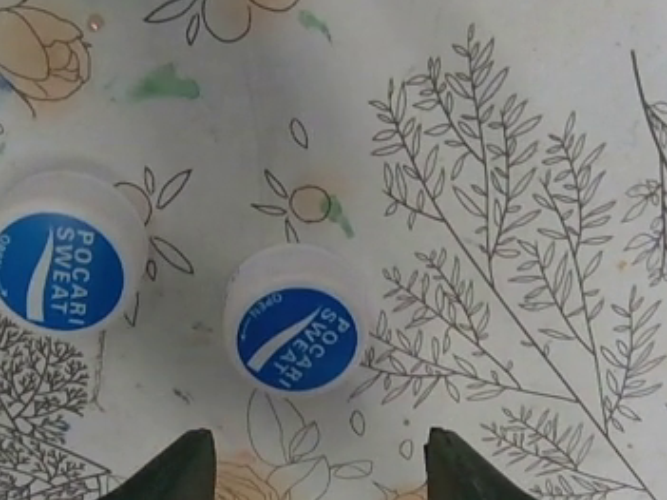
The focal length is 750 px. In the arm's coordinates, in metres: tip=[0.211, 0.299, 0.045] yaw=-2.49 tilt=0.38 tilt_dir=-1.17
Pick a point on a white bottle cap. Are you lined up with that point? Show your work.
White bottle cap: pixel (299, 305)
Spot straight below the gripper: (315, 410)
Error right in the image: about -0.003 m
Error up in the image: about 0.026 m
Image right, in the arm's axes = (cos(yaw), sin(yaw)) = (cos(-2.49), sin(-2.49)) = (-0.795, -0.606)
Image up, in the arm's axes = (-sin(yaw), cos(yaw)) = (0.606, -0.795)
Move = error right * image right + error up * image up = -0.003 * (-0.795, -0.606) + 0.026 * (0.606, -0.795) = (0.018, -0.019) m
Goal = tip + move = (0.211, 0.299) + (0.018, -0.019) = (0.229, 0.280) m
Length of the move = sqrt(0.018^2 + (-0.019)^2) = 0.026 m
Lined up (within 0.02 m)? 0.026 >= 0.02, so no
